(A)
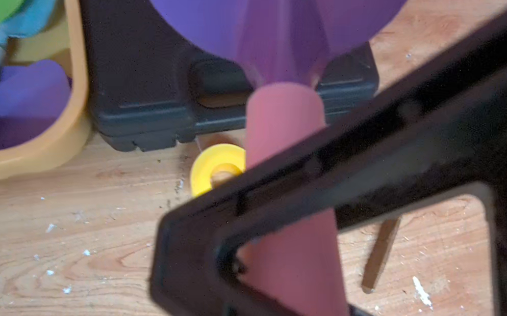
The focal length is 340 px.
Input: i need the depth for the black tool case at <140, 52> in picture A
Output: ~26.5cm
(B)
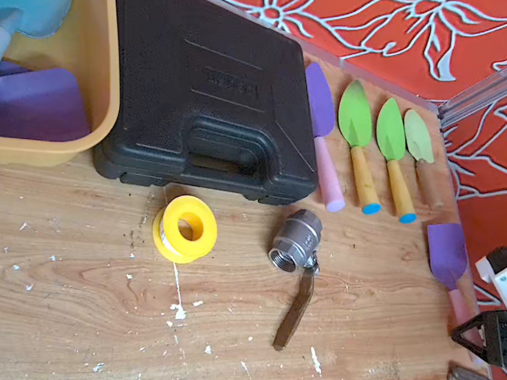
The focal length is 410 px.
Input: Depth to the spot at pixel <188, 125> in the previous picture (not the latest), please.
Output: ~27.2cm
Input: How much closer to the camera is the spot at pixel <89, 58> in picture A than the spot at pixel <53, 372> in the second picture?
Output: 5.2cm
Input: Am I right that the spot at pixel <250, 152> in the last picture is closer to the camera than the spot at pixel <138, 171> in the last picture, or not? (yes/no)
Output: no
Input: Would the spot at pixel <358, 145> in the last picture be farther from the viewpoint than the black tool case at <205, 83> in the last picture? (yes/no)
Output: yes
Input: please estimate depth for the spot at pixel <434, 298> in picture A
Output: ~30.2cm
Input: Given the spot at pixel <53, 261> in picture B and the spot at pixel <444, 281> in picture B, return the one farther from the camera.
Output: the spot at pixel <444, 281> in picture B
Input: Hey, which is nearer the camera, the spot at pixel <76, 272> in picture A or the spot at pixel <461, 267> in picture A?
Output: the spot at pixel <76, 272> in picture A
